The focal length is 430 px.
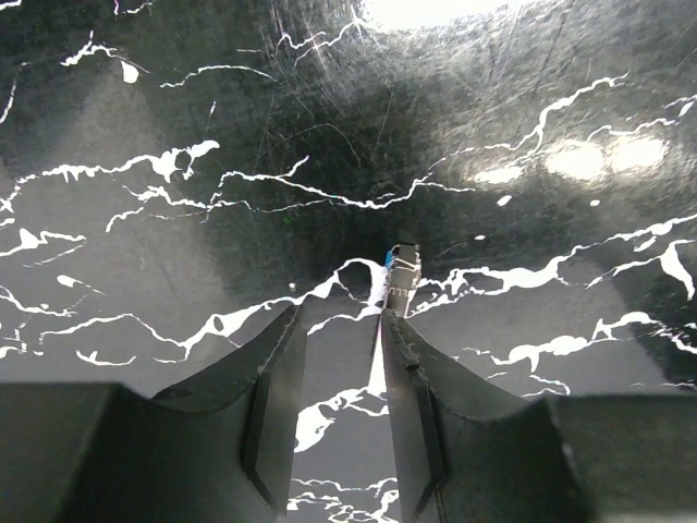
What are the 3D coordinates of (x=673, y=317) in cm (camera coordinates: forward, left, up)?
(15.6, -12.0, -1.9)

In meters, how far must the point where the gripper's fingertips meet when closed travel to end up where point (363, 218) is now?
0.037

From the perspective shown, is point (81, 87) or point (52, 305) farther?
point (52, 305)

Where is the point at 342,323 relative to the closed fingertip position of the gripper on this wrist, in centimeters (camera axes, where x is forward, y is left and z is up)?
(2.1, 0.1, -0.4)

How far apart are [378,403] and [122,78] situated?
0.517ft

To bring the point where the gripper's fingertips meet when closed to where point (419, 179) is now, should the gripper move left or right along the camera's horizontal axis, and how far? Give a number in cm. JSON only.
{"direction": "right", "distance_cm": 2.6}

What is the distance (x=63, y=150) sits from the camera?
0.153m

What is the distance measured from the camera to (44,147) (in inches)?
6.04

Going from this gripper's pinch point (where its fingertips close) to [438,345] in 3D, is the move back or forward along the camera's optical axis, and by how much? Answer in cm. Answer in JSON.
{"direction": "forward", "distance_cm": 2.1}

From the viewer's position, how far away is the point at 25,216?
0.165 m

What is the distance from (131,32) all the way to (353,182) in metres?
0.086

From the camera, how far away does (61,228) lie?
0.544 feet

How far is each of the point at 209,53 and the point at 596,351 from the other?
17.7 centimetres

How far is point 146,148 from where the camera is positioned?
15.0 centimetres

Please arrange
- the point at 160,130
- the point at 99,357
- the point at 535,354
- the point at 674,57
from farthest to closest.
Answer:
1. the point at 99,357
2. the point at 535,354
3. the point at 160,130
4. the point at 674,57

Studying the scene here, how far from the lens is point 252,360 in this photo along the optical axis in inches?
3.63

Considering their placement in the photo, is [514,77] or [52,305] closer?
[514,77]

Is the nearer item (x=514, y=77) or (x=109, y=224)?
(x=514, y=77)

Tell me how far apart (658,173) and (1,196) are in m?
0.237

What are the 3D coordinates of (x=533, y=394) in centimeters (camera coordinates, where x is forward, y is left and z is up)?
(17.5, -7.6, -5.4)

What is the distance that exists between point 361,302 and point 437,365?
7.5 cm

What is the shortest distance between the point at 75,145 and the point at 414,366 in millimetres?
144

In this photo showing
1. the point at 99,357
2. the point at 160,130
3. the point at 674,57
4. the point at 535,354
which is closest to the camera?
the point at 674,57

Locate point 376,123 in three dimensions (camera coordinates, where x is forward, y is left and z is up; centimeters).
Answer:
(13.9, -0.9, 4.6)

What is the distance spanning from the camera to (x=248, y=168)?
14.9 centimetres

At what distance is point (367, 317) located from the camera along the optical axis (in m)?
0.168

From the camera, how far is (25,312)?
18.4cm
